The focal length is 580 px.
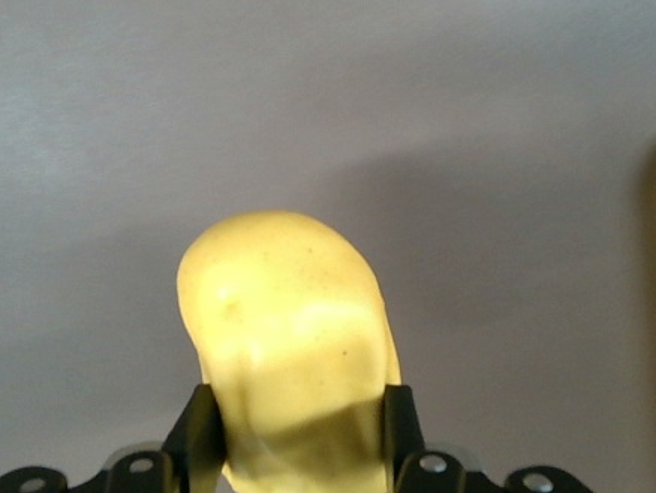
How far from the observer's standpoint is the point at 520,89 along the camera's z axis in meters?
0.27

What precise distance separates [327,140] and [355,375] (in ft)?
0.47

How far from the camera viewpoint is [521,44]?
263 millimetres

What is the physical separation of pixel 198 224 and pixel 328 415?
151 millimetres

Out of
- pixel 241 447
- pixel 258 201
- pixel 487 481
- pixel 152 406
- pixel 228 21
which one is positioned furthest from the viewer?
pixel 152 406

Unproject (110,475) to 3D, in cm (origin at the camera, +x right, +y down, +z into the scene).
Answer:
(-4.3, 4.5, 11.7)

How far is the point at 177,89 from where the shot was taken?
26.4 centimetres

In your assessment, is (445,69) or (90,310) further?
(90,310)

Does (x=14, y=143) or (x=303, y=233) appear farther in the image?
(x=14, y=143)

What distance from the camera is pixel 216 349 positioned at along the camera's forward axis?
15.4cm

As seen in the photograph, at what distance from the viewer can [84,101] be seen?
264 mm

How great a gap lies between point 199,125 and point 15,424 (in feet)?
0.60

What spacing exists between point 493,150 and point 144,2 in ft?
0.57

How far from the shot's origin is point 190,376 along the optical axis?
30.0 cm

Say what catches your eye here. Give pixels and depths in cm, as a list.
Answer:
- potato (288, 360): 15.1 cm

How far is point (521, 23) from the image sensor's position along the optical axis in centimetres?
26.1

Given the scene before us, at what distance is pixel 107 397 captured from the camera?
301mm

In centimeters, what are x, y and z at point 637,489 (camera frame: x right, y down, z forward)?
(17.4, 13.6, 32.6)
